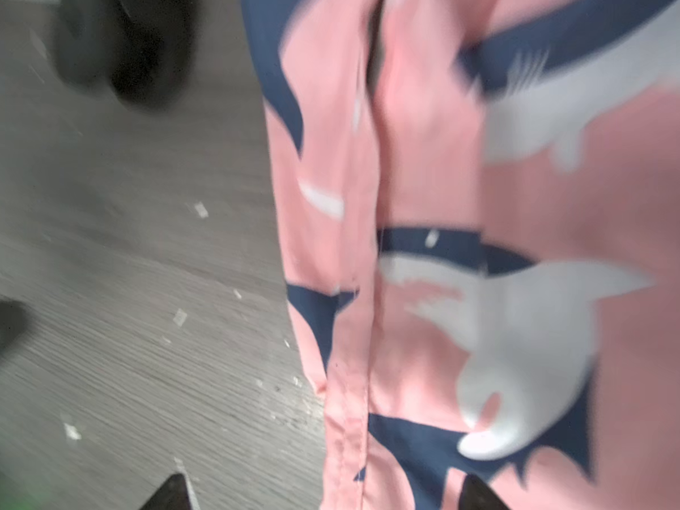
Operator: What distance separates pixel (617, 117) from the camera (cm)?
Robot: Somewhere near 12.7 cm.
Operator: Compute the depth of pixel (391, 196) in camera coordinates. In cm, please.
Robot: Roughly 14.0 cm.
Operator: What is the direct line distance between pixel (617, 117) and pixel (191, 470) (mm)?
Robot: Just about 248 mm.
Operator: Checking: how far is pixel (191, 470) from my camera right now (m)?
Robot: It's about 0.210 m away.
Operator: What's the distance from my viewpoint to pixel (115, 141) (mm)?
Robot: Approximately 230 mm.
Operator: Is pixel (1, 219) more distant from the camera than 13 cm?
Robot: Yes.
